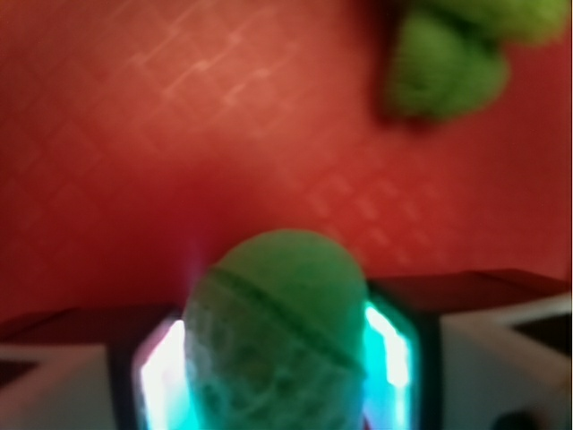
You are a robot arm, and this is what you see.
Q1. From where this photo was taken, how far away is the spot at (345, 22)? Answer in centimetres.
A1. Somewhere near 6.5 centimetres.

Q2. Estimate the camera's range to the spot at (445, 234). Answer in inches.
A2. The spot at (445, 234) sits about 3.1 inches away.

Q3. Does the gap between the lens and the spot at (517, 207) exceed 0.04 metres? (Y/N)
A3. Y

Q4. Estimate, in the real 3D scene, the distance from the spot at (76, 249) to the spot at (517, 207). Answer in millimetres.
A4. It comes to 119 millimetres.

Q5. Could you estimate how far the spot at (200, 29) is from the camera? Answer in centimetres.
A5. 6.2 centimetres.

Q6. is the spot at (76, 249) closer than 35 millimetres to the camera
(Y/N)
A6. N

